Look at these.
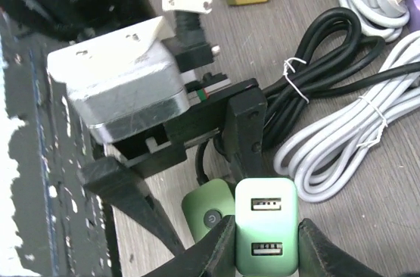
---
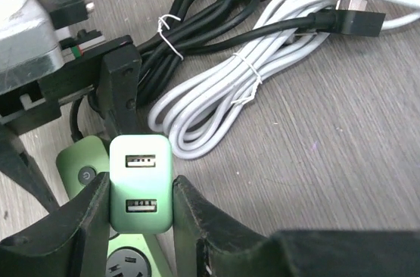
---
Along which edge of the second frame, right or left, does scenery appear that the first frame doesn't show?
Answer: right
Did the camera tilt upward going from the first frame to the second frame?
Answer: no
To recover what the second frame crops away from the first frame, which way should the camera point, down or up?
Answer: up
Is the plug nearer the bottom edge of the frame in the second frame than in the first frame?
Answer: no
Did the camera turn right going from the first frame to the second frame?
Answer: yes
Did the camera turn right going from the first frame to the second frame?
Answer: yes
